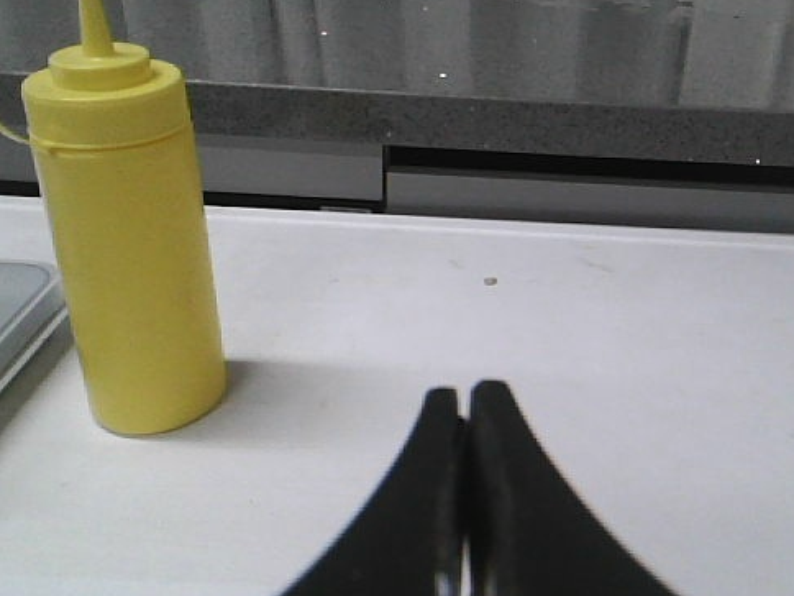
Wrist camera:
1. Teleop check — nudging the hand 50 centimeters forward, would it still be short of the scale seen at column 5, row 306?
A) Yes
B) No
B
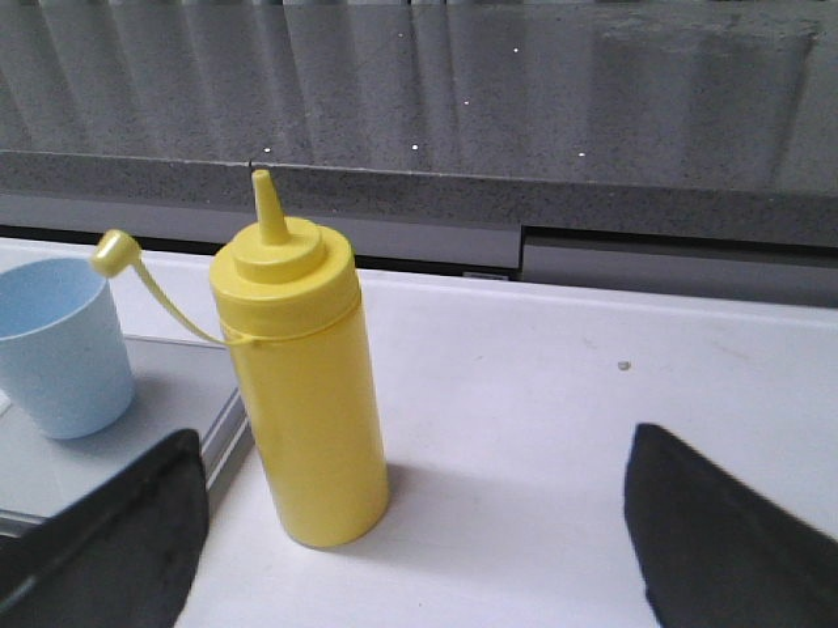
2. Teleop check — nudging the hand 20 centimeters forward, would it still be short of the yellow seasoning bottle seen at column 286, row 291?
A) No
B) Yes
A
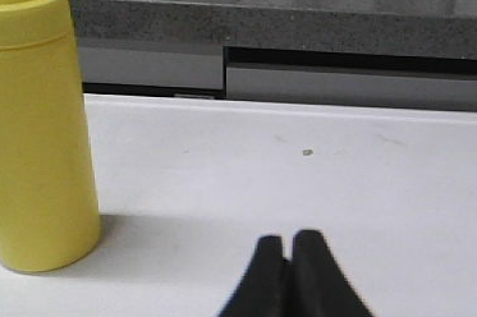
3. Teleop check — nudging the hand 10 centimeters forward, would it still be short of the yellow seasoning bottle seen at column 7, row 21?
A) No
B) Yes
B
